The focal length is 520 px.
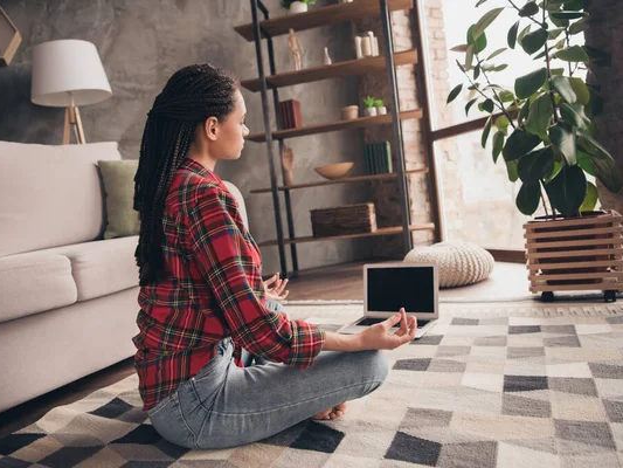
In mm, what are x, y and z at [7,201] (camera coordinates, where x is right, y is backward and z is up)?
(-1161, -1979, 123)

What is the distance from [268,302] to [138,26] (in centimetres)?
297

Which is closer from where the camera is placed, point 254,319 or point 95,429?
point 254,319

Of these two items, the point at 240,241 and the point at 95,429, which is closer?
the point at 240,241

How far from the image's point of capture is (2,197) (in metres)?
1.97

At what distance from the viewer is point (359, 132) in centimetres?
426

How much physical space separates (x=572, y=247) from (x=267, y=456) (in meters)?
1.57

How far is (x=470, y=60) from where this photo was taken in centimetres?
240

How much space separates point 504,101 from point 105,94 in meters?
2.34

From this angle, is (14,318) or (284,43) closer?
(14,318)

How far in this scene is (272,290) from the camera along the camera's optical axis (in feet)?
4.51

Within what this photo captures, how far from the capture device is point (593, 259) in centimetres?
204

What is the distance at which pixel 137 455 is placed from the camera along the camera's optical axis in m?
1.14

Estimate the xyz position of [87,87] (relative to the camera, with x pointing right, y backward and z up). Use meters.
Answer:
(-1.30, -3.02, 0.85)

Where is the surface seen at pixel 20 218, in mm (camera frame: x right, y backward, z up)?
(-1128, -2009, 61)

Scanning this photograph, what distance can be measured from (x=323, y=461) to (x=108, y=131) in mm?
3014

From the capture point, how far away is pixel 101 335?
1775mm

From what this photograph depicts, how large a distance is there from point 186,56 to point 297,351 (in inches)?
129

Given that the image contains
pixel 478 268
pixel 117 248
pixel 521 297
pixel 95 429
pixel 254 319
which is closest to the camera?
pixel 254 319

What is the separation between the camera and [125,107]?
352 centimetres

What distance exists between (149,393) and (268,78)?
282 cm

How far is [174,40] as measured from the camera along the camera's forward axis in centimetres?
368

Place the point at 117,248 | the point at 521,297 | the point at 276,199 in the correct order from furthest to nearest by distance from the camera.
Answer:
the point at 276,199, the point at 521,297, the point at 117,248
